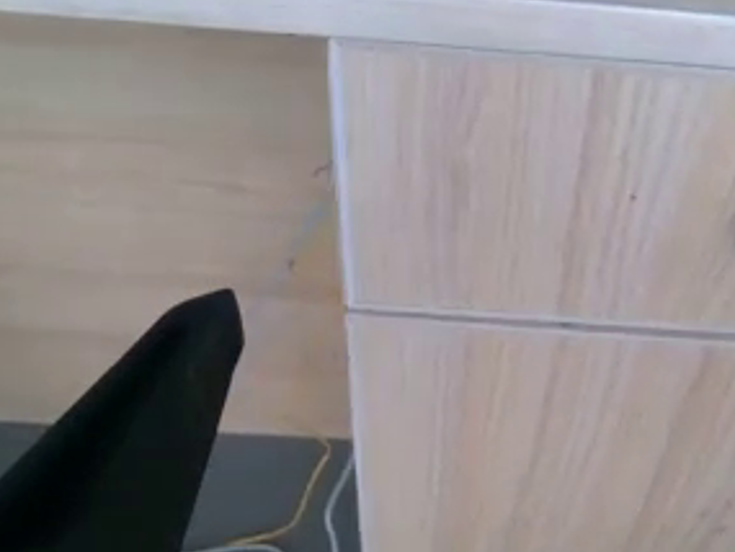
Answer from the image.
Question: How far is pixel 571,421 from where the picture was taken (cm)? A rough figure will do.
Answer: 42 cm

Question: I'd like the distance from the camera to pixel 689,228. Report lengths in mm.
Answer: 325 mm

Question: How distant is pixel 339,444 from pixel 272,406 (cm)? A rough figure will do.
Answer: 11 cm

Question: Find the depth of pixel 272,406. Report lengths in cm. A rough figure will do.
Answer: 122 cm

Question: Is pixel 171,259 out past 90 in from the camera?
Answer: No

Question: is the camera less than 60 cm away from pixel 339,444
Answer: No

